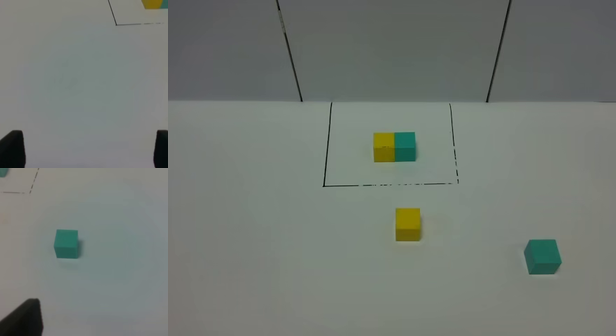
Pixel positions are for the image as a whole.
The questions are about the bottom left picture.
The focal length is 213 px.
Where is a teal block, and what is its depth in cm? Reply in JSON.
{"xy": [66, 243], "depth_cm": 37.7}
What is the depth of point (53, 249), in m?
0.415
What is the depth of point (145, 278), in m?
0.387
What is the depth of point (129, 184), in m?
0.542
